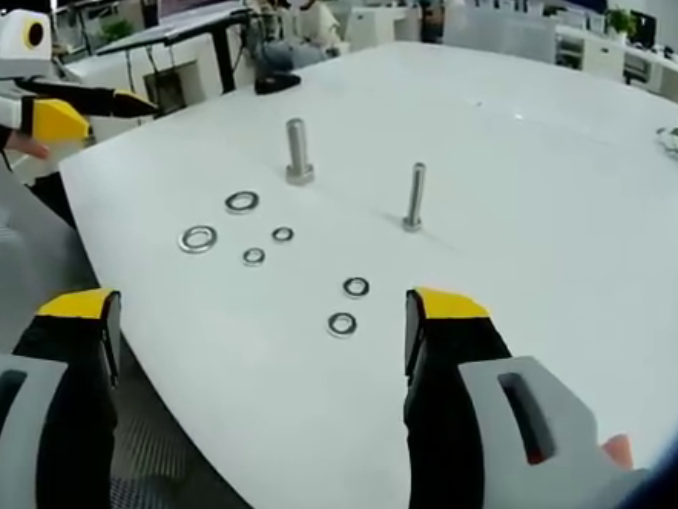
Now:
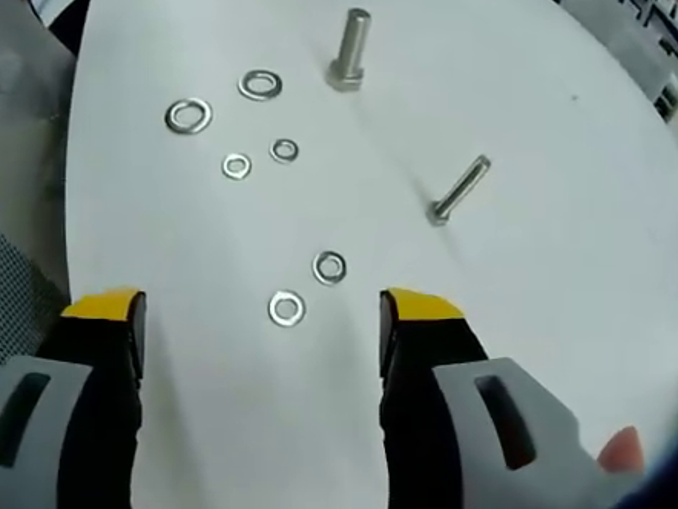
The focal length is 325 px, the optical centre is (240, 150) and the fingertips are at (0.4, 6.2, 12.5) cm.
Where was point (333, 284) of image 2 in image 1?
[362, 297]
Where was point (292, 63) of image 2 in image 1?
[257, 179]
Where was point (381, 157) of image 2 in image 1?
[352, 211]
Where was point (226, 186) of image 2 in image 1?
[251, 271]
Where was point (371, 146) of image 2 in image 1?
[342, 207]
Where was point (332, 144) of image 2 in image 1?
[313, 218]
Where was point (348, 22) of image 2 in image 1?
[289, 132]
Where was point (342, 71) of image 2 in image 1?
[298, 168]
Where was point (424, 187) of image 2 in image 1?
[392, 214]
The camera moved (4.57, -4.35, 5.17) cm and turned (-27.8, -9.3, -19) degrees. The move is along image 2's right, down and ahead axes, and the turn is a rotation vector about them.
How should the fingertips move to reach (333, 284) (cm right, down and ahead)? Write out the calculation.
Match in image 1: (362, 297)
Lens distortion: too large to triangulate
Depth ~ 16.0 cm
Right of the camera ~ 5.0 cm
Down from the camera ~ 7.3 cm
Offset = (right, down, depth) - fingertips = (5.0, 7.3, 16.0) - (0.4, 6.2, 12.5) = (4.6, 1.1, 3.5) cm
If I closed now, would that point be between the fingertips? no
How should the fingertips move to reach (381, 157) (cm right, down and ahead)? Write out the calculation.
Match in image 1: (352, 211)
Lens distortion: too large to triangulate
Depth ~ 21.2 cm
Right of the camera ~ 9.8 cm
Down from the camera ~ 0.5 cm
Offset = (right, down, depth) - fingertips = (9.8, 0.5, 21.2) - (0.4, 6.2, 12.5) = (9.4, -5.7, 8.7) cm
If I closed now, would that point be between the fingertips? no
